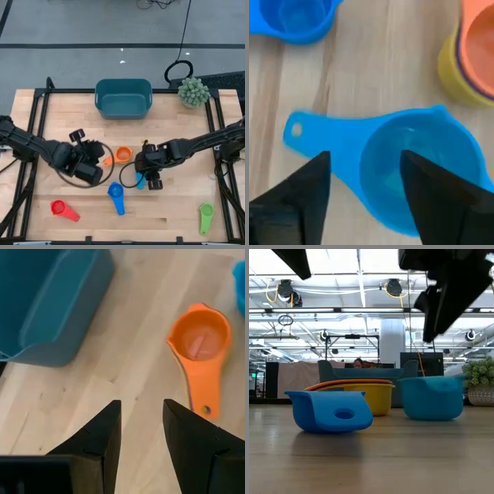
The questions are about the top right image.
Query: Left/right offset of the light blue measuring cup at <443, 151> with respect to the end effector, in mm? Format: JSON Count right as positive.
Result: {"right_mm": 68}
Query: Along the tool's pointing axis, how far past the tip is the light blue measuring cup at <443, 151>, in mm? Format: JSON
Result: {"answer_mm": 62}
